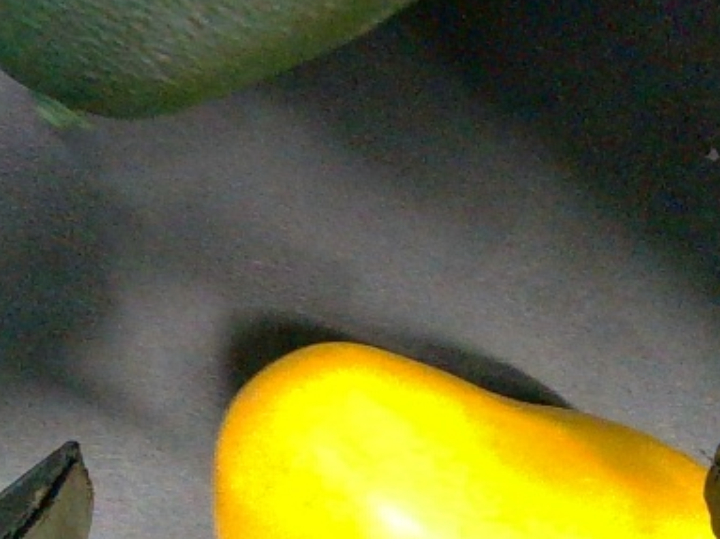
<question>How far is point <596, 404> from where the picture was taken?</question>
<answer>6.2 inches</answer>
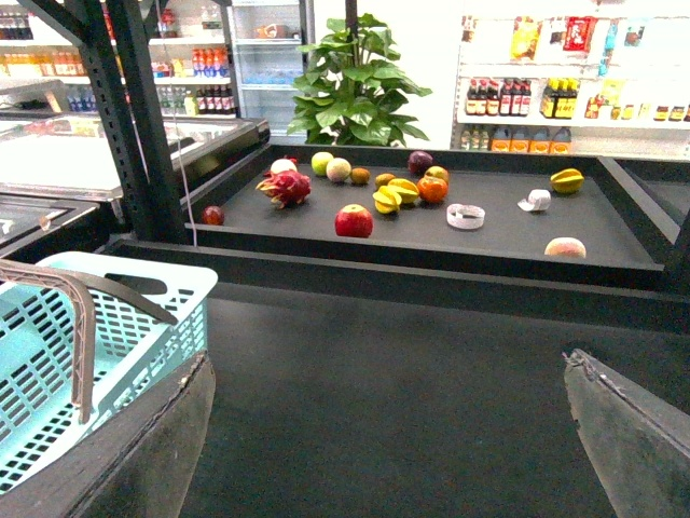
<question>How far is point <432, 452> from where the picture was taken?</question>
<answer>21.4 inches</answer>
